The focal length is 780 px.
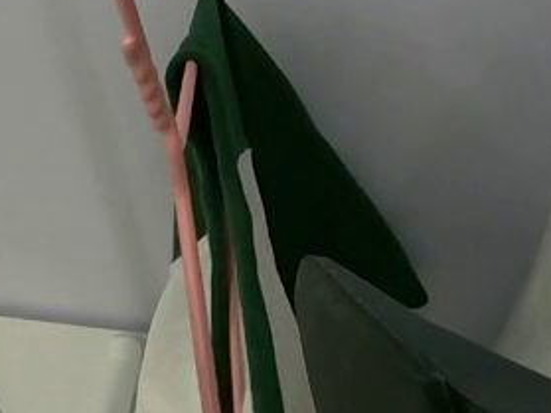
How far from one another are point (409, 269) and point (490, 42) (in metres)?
0.183

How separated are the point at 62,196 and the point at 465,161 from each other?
0.288 metres

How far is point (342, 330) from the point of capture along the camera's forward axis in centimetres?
12.3

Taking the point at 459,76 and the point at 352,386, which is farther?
the point at 459,76

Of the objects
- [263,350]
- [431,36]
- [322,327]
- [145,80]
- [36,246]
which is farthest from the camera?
[36,246]

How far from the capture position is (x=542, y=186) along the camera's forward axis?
1.569 ft

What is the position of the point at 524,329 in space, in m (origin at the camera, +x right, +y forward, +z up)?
(0.121, 0.413, -0.060)

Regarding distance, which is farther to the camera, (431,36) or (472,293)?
(472,293)

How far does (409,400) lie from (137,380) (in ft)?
1.892

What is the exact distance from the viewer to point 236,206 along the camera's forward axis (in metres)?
0.253

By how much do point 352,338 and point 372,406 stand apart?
0.011 meters

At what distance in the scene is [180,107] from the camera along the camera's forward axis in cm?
24.6

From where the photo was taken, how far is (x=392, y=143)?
472 mm

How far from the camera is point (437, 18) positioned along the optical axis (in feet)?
1.321

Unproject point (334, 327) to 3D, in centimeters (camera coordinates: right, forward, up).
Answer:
(0.9, 12.7, -1.9)

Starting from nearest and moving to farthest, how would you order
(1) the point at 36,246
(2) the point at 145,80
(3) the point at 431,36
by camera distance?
(2) the point at 145,80 → (3) the point at 431,36 → (1) the point at 36,246

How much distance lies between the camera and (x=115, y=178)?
0.544 meters

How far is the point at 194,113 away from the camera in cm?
25.5

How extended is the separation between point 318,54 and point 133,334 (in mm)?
343

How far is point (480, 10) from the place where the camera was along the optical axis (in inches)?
15.56

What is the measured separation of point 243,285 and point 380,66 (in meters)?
0.233

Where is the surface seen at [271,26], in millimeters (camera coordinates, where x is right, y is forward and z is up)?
(-3, 422, 97)
